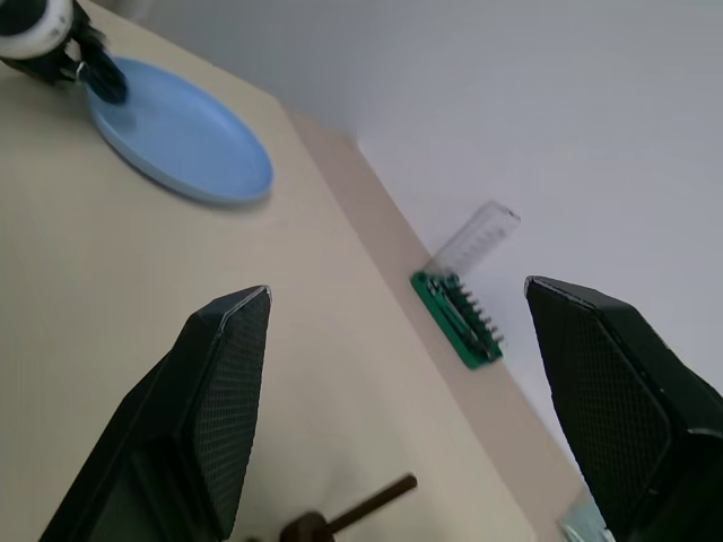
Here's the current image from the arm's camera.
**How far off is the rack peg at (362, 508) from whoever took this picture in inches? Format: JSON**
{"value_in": 9.0}

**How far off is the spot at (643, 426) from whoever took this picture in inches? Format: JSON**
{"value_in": 2.5}

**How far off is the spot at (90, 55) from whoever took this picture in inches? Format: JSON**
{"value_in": 12.7}

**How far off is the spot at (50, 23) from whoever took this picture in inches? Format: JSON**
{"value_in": 11.0}

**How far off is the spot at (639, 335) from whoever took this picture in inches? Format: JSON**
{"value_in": 2.7}

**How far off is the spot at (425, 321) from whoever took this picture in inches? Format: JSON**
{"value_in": 22.7}

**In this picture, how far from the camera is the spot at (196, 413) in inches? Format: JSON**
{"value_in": 2.4}

